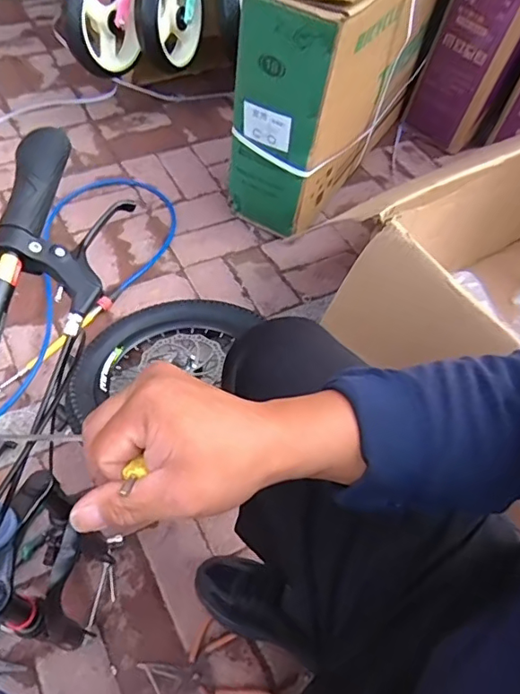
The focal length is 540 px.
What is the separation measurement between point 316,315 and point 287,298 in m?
0.072

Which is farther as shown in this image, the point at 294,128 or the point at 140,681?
the point at 294,128

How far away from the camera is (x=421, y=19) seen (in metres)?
1.428

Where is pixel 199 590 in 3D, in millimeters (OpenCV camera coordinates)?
(-94, 373, 804)

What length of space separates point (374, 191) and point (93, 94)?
2.856ft

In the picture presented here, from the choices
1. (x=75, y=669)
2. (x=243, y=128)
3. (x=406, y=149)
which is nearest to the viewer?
(x=75, y=669)

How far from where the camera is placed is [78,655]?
2.464ft

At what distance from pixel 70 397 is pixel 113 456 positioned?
656 mm

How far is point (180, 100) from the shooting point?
1.557 metres

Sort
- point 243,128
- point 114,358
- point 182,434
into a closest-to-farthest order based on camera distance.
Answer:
point 182,434 → point 114,358 → point 243,128

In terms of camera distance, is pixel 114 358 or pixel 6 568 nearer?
pixel 6 568

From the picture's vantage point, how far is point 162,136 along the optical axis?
1462 mm

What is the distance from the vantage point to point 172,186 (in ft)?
4.432

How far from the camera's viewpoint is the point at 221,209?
1.322 meters

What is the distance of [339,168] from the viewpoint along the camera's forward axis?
124.4 centimetres

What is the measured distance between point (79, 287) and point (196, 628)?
0.615 metres

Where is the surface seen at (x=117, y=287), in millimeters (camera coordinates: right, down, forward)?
(-312, -128, 1156)

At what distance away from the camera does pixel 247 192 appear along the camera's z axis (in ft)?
3.941

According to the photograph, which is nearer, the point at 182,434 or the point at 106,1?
the point at 182,434

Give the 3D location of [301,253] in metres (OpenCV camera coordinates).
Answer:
(0.092, -0.214, 1.258)

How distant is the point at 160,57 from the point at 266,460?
1.355 m

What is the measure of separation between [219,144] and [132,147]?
0.238m

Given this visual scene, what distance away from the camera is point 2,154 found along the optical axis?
1376mm
